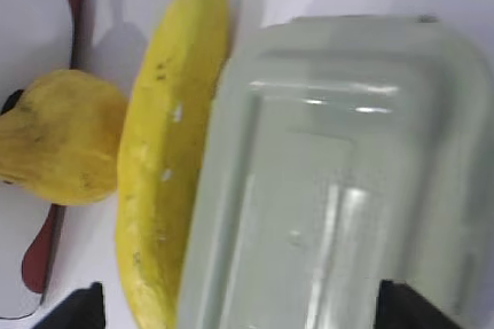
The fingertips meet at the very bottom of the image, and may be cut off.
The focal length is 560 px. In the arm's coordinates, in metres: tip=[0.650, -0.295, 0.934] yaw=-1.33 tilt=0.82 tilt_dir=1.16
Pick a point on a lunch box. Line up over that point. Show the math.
Lunch box: at (332, 234)
Spot straight below the gripper: (361, 293)
Gap right in the image ≈ -0.009 m
Gap up in the image ≈ 0.018 m
Image right, in the arm's axes = (cos(yaw), sin(yaw)) = (cos(-1.33), sin(-1.33)) = (0.238, -0.971)
Image up, in the arm's axes = (-sin(yaw), cos(yaw)) = (0.971, 0.238)
Move = gap right * image right + gap up * image up = -0.009 * (0.238, -0.971) + 0.018 * (0.971, 0.238) = (0.015, 0.013) m
New position = tip + move = (0.650, -0.295) + (0.015, 0.013) = (0.665, -0.282) m
Length of the move = sqrt(0.015^2 + 0.013^2) = 0.01985 m
Lined up already (within 0.02 m)? 0.01985 < 0.02, so yes
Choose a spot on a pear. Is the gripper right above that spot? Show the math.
Pear: at (49, 138)
Spot straight below the gripper: (361, 293)
Gap right in the image ≈ -0.173 m
Gap up in the image ≈ 0.064 m
Image right, in the arm's axes = (cos(yaw), sin(yaw)) = (cos(-1.33), sin(-1.33)) = (0.238, -0.971)
Image up, in the arm's axes = (-sin(yaw), cos(yaw)) = (0.971, 0.238)
Move = gap right * image right + gap up * image up = -0.173 * (0.238, -0.971) + 0.064 * (0.971, 0.238) = (0.021, 0.183) m
New position = tip + move = (0.650, -0.295) + (0.021, 0.183) = (0.671, -0.112) m
Length of the move = sqrt(0.021^2 + 0.183^2) = 0.184 m
Lined up (within 0.02 m)? 0.184 >= 0.02, so no
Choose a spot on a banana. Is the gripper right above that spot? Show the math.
Banana: at (165, 155)
Spot straight below the gripper: (361, 293)
Gap right in the image ≈ -0.117 m
Gap up in the image ≈ 0.053 m
Image right, in the arm's axes = (cos(yaw), sin(yaw)) = (cos(-1.33), sin(-1.33)) = (0.238, -0.971)
Image up, in the arm's axes = (-sin(yaw), cos(yaw)) = (0.971, 0.238)
Move = gap right * image right + gap up * image up = -0.117 * (0.238, -0.971) + 0.053 * (0.971, 0.238) = (0.024, 0.126) m
New position = tip + move = (0.650, -0.295) + (0.024, 0.126) = (0.674, -0.169) m
Length of the move = sqrt(0.024^2 + 0.126^2) = 0.128 m
Lined up (within 0.02 m)? 0.128 >= 0.02, so no
